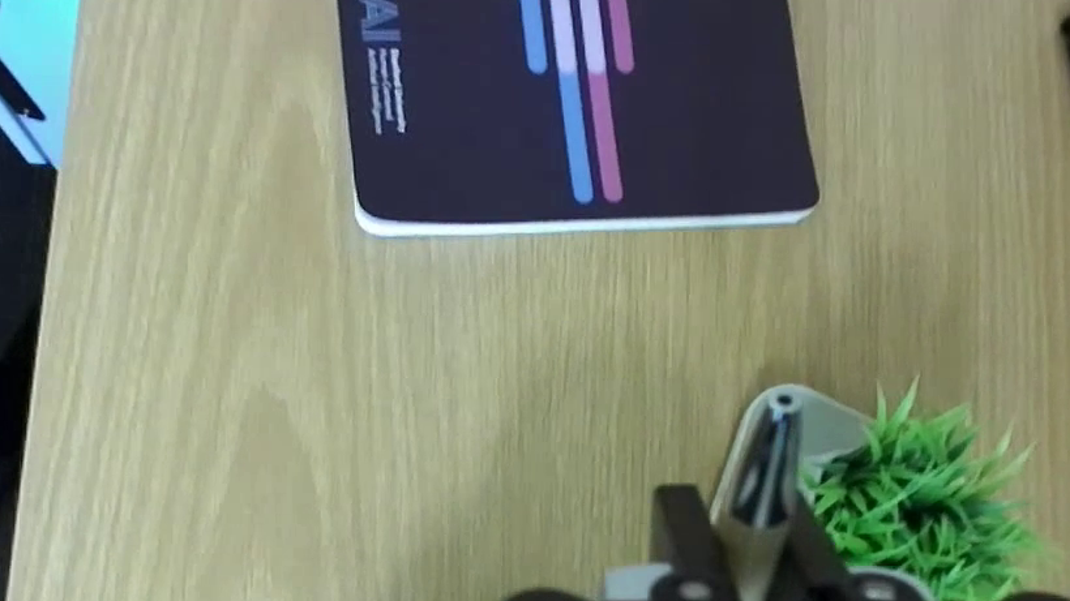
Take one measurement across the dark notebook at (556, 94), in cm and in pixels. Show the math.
Real size ≈ 20.1 cm
Edges: (347, 98), (798, 90)
Size in pixels = sqrt((798 - 347)^2 + (98 - 90)^2) = 451 px
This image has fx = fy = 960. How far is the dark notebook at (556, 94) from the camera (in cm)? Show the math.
Distance from the camera = focal length * real size / size in pixels = 960 * 20.1 / 451 = 42.8 cm
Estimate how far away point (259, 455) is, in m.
0.370
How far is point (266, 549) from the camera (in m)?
0.365
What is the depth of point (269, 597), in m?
0.363
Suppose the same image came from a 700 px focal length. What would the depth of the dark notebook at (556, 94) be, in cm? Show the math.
Distance from the camera = focal length * real size / size in pixels = 700 * 20.1 / 451 = 31.2 cm
